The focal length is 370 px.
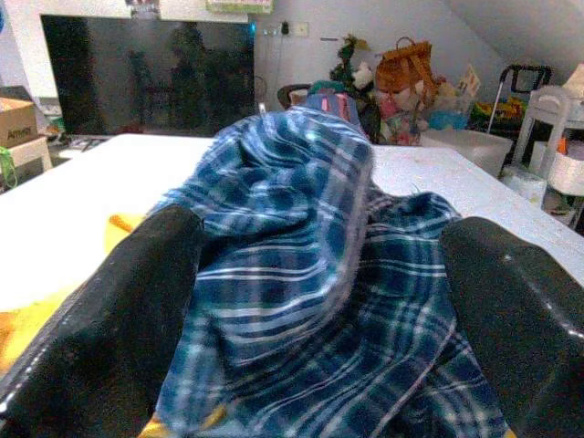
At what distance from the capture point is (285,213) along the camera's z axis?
0.15m

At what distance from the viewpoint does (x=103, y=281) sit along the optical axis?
6.3 centimetres

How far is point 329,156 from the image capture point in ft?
0.46

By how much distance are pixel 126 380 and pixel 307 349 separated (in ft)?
0.30

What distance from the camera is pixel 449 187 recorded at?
60.4cm

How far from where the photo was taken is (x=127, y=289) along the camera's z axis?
62 millimetres

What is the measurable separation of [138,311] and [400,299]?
0.377ft

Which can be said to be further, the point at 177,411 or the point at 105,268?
the point at 177,411

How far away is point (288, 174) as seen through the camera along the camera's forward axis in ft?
0.51

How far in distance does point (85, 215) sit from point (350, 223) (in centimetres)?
43.1

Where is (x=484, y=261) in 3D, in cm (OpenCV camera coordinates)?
(4.2, 1.0, 7.9)

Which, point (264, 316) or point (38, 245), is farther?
point (38, 245)

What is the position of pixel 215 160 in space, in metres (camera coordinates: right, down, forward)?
(-0.040, -0.030, 0.196)

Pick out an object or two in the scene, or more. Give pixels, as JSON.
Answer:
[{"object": "dark TV screen", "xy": [147, 74]}]

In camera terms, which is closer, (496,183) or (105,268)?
(105,268)

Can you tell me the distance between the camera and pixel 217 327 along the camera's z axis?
12.9 centimetres

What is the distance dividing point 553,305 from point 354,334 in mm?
95

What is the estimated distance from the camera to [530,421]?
6.6cm
